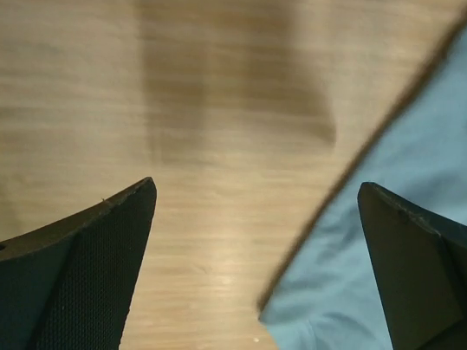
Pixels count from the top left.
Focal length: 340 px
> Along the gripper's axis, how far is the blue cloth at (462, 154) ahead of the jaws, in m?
0.029
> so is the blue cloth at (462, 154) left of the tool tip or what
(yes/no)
No
